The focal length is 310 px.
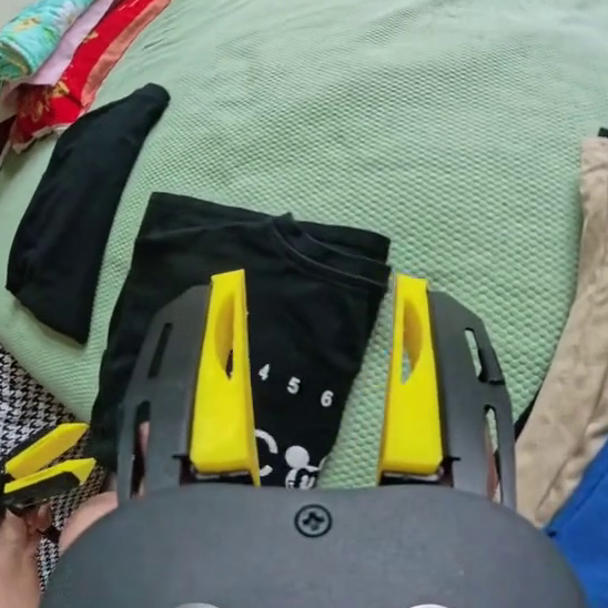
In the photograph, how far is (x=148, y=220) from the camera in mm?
358

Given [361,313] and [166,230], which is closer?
[361,313]

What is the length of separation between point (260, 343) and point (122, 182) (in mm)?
340

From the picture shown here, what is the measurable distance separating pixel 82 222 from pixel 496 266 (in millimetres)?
533

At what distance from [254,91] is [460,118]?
280mm

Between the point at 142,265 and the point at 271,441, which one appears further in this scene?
the point at 142,265

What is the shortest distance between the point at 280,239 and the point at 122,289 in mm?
226

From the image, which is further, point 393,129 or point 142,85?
point 142,85

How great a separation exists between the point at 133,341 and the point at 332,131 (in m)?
0.339

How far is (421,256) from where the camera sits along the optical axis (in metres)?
0.259

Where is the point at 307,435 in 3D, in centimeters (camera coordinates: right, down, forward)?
(0.2, 11.3, 25.6)

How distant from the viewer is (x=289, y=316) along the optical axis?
28.8cm

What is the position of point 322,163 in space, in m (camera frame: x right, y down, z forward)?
(0.019, -0.153, 0.316)

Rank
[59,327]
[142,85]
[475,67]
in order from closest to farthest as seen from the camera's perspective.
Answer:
[475,67]
[59,327]
[142,85]

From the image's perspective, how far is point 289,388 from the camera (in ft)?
0.887

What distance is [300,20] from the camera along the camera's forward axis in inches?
15.51

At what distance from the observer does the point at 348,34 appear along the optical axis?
348 millimetres

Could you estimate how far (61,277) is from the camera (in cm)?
39.4

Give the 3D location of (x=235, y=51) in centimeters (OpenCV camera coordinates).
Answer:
(-12.5, -42.9, 41.9)

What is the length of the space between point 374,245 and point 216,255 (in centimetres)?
16.8

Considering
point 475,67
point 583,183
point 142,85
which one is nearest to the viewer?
point 583,183

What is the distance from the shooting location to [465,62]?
0.276m

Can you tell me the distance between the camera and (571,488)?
12.3cm
